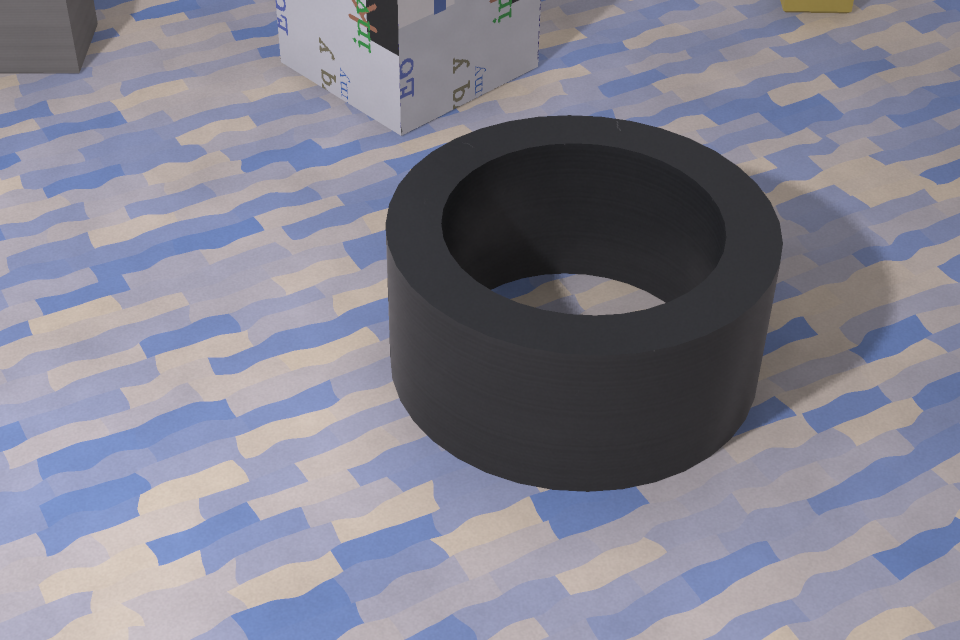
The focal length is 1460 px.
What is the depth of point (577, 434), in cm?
36.7
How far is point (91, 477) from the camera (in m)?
0.382
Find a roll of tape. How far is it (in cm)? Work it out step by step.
Position in the image: (576, 369)
Endpoints: (388, 303), (772, 303)
Apparent size = 772 - 388 = 384 px
Physical size ≈ 10.0 cm
Distance from the camera = focal length · physical size / apparent size = 1460 · 10.0 / 384 = 38.0 cm
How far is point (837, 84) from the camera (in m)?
0.536
